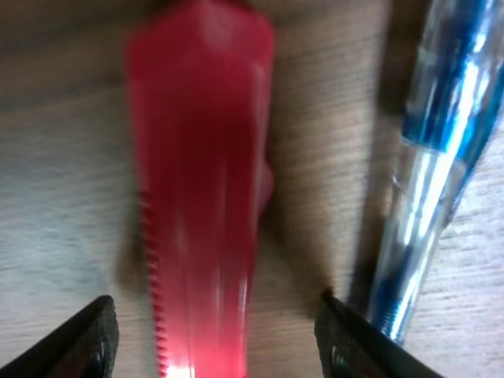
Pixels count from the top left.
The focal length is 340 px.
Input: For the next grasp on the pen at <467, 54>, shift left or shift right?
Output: right
